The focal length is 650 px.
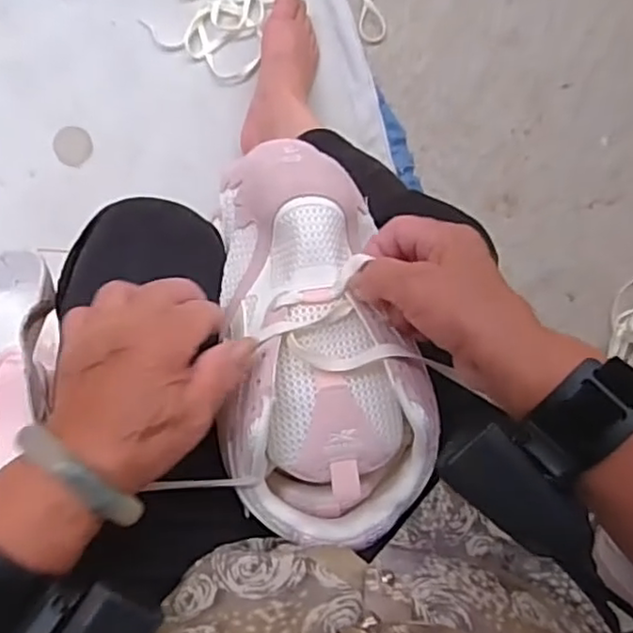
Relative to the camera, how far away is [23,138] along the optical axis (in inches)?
31.80

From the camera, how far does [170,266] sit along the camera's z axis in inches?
15.42

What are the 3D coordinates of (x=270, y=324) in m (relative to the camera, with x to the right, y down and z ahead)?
(-0.026, 0.007, 0.374)

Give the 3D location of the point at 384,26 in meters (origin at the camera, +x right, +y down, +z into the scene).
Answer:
(0.086, -0.364, 0.851)

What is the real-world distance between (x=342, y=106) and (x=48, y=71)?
0.367m

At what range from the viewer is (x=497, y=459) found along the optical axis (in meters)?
0.297

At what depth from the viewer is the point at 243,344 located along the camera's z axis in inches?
13.34

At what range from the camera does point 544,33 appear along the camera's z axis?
86.2cm

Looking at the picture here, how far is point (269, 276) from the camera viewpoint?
1.304 ft

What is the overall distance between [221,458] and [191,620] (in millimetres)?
93

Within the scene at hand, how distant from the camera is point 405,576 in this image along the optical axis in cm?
31.9

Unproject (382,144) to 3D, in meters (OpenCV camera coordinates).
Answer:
(0.084, -0.214, 0.840)

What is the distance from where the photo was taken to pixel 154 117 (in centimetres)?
81.8

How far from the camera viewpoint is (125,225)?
1.351ft

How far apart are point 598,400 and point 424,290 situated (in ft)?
0.313
